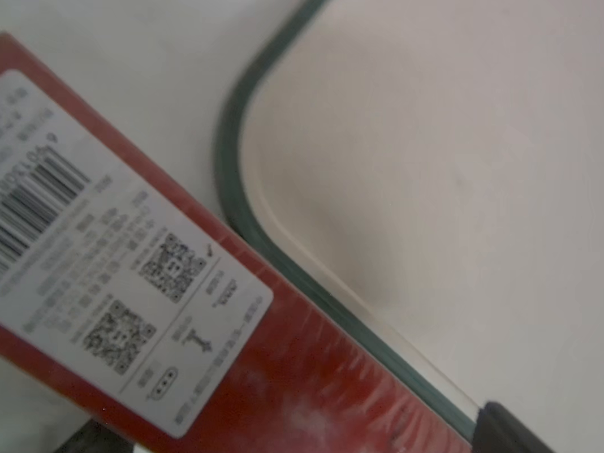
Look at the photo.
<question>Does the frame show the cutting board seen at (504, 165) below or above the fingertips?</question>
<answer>above</answer>
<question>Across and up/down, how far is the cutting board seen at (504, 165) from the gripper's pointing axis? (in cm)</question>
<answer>7.2 right and 3.8 up</answer>
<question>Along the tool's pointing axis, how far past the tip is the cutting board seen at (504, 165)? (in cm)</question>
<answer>6.8</answer>
